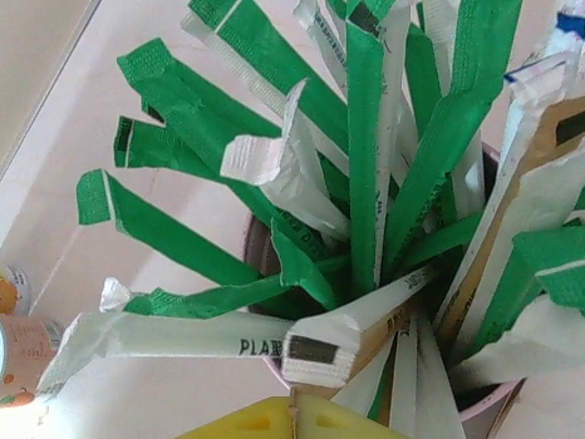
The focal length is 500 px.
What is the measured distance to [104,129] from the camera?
45.3 centimetres

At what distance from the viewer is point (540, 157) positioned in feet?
0.275

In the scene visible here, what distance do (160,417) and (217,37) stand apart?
299 millimetres

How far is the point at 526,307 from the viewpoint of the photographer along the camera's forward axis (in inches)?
3.53

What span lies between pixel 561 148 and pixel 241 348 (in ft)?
0.335

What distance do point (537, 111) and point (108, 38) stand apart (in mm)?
482

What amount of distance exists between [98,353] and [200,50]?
0.369m

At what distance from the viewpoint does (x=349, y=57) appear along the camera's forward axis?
0.118 meters

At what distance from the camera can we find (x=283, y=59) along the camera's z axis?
14.6 cm

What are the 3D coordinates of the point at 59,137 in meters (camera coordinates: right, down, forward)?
(-0.225, -0.079, 0.476)

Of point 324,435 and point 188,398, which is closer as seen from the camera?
point 324,435

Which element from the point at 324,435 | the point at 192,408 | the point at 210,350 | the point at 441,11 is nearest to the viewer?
the point at 324,435

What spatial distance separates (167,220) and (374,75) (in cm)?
6.3

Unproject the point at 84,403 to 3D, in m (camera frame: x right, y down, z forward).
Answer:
(-0.165, 0.146, 0.382)

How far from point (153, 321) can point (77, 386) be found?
0.324m

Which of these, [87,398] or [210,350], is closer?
[210,350]

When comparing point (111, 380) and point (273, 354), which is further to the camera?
point (111, 380)

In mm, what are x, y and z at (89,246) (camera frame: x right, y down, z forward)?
(-175, 23, 423)

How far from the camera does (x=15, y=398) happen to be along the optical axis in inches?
14.25

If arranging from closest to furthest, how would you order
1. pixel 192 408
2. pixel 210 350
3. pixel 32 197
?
pixel 210 350 → pixel 192 408 → pixel 32 197

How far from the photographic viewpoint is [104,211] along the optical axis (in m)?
0.111

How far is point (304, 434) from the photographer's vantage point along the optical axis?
7.3cm

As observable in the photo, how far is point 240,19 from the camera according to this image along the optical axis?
0.453ft
